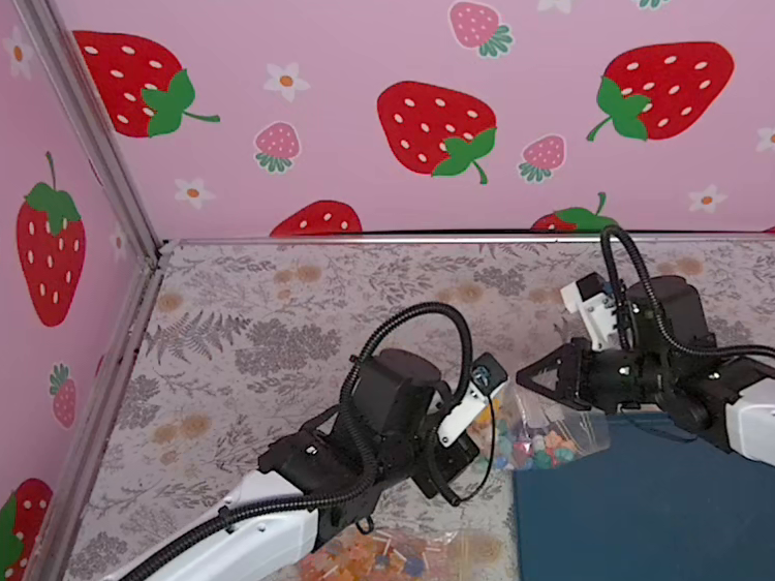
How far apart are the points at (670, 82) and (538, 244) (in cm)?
32.5
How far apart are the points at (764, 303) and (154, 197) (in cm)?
96.9
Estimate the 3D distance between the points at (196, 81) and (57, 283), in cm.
33.5
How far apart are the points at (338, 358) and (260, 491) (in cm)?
56.3
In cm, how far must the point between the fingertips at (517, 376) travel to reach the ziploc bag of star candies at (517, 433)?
11.0
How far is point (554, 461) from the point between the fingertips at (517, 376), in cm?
12.5
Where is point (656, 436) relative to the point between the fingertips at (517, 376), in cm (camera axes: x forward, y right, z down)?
-8.7, 13.7, 5.4
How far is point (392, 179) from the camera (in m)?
1.184
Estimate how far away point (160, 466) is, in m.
0.989
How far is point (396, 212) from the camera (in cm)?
125.7
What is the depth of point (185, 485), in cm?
97.1
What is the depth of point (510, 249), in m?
1.240
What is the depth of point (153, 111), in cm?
108.7
